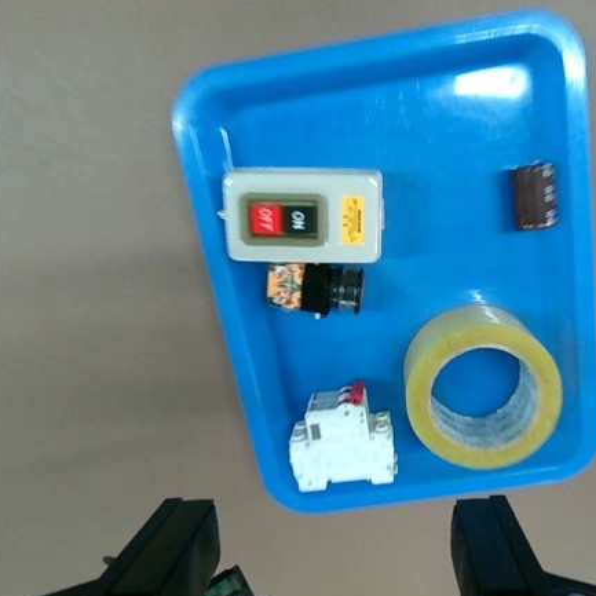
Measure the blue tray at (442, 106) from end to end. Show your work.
Real size: about 33.1 cm
Edge pixels: (369, 39), (452, 494)
Size in pixels = sqrt((452 - 369)^2 + (494 - 39)^2) = 463 px
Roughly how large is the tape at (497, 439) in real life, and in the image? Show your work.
Real size: about 11.9 cm
Edge pixels: (483, 306), (483, 468)
Size in pixels = 468 - 306 = 162 px
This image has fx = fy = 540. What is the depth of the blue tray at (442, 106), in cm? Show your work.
Distance from the camera = focal length * real size / size in pixels = 540 * 33.1 / 463 = 38.6 cm
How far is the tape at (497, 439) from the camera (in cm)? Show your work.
Distance from the camera = focal length * real size / size in pixels = 540 * 11.9 / 162 = 39.7 cm
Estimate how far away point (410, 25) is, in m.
0.35
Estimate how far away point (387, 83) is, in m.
0.36
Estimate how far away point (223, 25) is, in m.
0.35
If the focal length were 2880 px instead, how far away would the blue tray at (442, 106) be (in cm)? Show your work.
Distance from the camera = focal length * real size / size in pixels = 2880 * 33.1 / 463 = 205.9 cm
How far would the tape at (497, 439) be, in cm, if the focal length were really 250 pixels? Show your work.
Distance from the camera = focal length * real size / size in pixels = 250 * 11.9 / 162 = 18.4 cm
